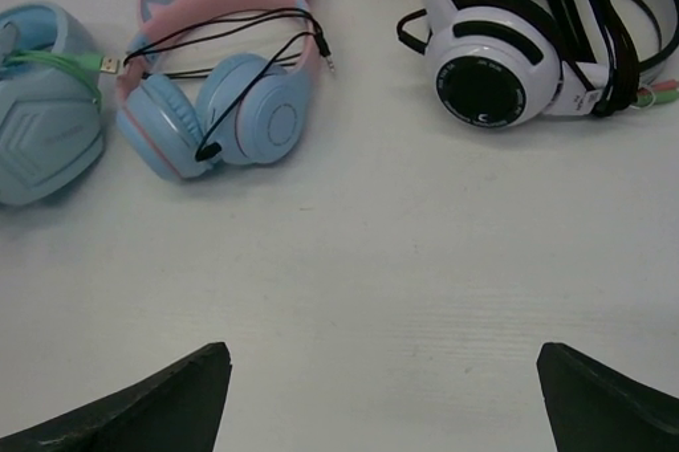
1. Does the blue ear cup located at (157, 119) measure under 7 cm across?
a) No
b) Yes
b
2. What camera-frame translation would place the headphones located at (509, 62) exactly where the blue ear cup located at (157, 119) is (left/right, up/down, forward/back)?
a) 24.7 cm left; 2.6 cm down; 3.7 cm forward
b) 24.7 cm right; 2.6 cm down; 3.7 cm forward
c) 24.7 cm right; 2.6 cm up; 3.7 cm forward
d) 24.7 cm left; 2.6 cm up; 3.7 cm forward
a
